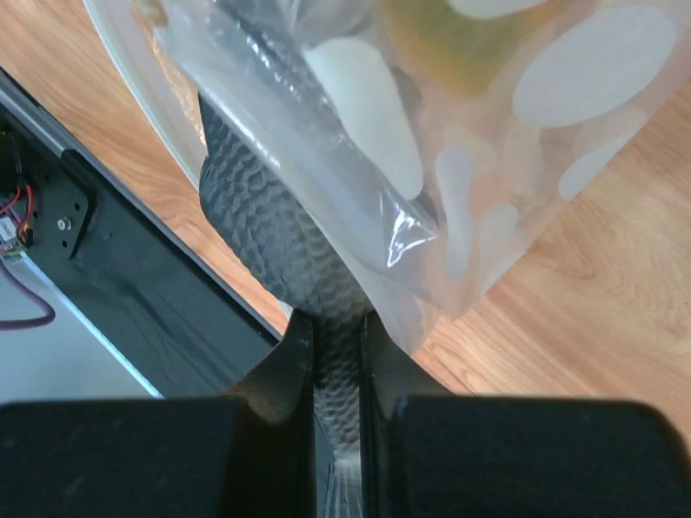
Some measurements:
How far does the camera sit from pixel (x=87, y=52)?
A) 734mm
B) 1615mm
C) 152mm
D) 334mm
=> D)
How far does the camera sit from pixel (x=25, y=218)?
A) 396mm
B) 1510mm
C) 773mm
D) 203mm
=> A)
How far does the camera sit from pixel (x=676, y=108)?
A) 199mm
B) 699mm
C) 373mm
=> A)
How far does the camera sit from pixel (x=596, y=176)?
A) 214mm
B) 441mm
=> A)
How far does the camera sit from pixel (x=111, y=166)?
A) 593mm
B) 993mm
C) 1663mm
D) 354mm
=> D)
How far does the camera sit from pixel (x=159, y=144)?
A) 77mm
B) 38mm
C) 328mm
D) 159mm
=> C)
